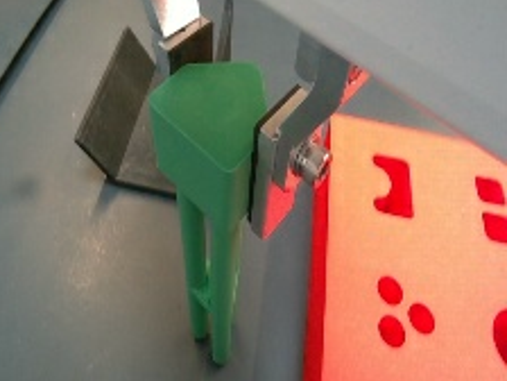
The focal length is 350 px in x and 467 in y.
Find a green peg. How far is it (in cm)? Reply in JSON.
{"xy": [207, 116], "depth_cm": 13.5}
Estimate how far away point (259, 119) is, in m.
0.14
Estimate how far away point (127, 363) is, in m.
0.24
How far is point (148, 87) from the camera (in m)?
0.35
